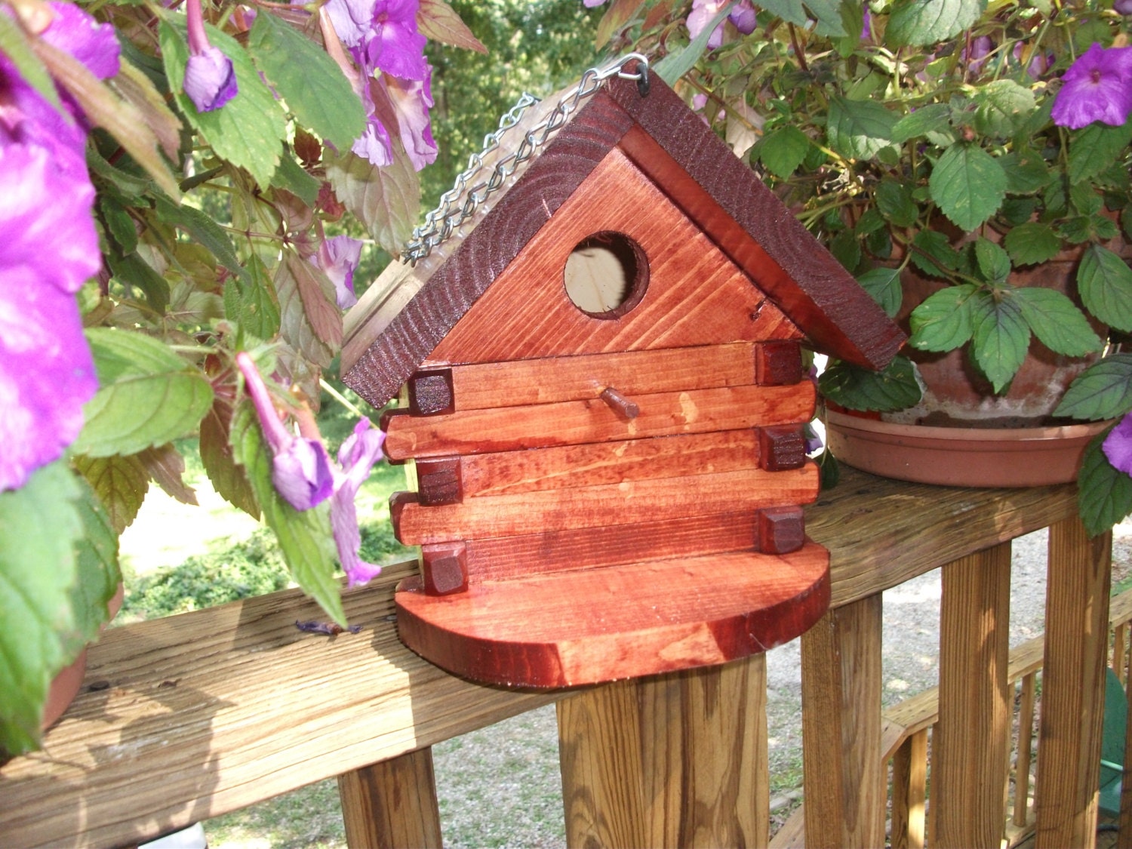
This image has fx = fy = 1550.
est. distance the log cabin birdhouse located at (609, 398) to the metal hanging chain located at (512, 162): 112 mm
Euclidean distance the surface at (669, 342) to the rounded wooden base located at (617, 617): 130 mm
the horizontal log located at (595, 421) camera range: 663 mm
